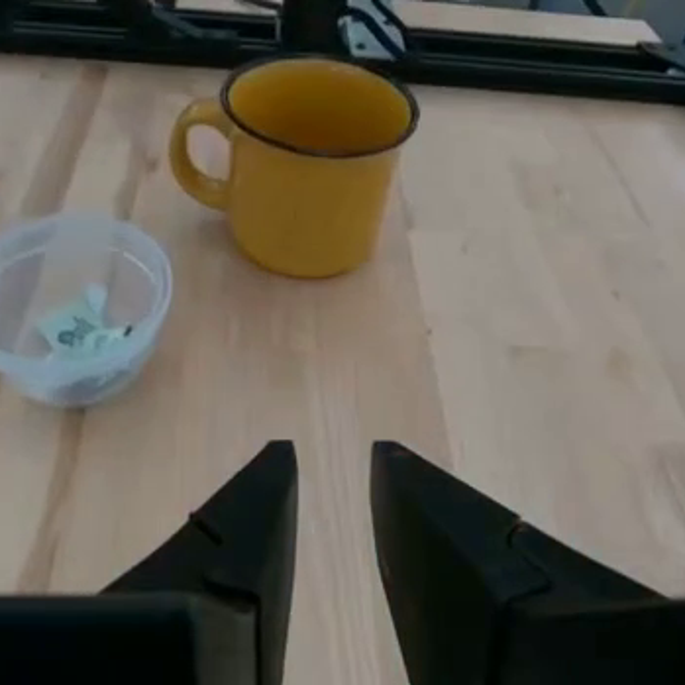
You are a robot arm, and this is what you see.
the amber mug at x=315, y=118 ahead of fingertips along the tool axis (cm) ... 33.4
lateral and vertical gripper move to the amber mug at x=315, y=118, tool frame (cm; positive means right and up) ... [1.8, 5.7]
